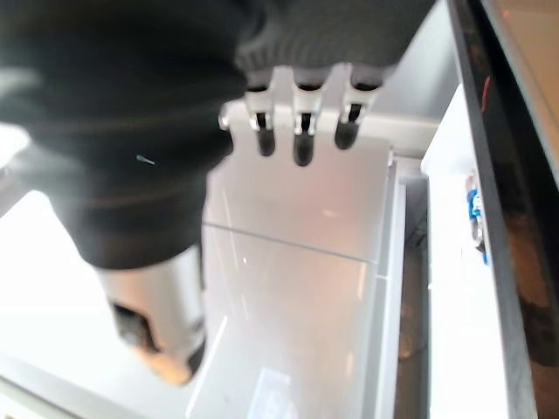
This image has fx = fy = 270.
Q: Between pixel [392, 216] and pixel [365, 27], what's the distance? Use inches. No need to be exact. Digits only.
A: 29
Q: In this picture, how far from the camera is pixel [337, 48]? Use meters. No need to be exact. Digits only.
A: 0.08
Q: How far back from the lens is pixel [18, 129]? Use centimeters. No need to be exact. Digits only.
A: 5
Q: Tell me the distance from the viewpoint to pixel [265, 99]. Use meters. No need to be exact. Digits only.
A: 0.16
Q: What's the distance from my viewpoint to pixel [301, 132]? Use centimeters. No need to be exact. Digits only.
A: 19
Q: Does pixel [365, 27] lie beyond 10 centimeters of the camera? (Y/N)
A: N
